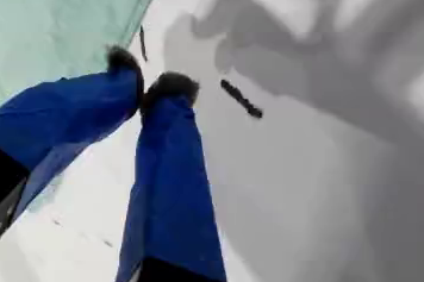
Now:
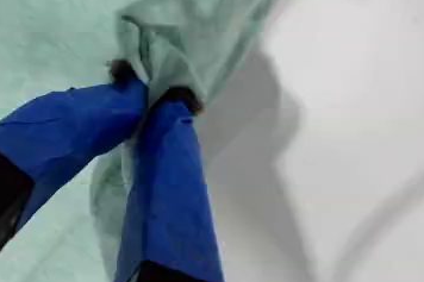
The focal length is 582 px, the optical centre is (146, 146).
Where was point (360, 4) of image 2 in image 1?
out of view
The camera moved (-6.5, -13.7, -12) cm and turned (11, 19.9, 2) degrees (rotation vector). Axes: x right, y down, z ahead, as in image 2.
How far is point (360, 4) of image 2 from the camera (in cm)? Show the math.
Same point in image 1: out of view, so can't triangulate
Depth: about 20.7 cm
